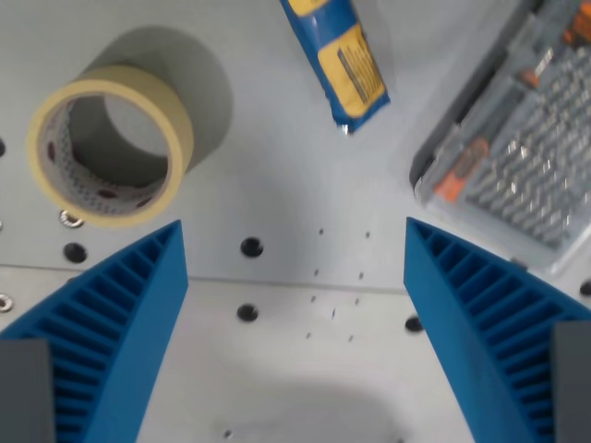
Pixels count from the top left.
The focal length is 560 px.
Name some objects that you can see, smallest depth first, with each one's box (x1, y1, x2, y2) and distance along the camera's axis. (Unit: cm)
- blue yellow snack bar: [280, 0, 390, 134]; 34.0 cm
- beige masking tape roll: [27, 66, 194, 227]; 36.5 cm
- clear plastic case: [416, 0, 591, 272]; 38.9 cm
- silver metal washer: [59, 210, 84, 229]; 42.3 cm
- silver metal washer: [0, 293, 14, 313]; 45.4 cm

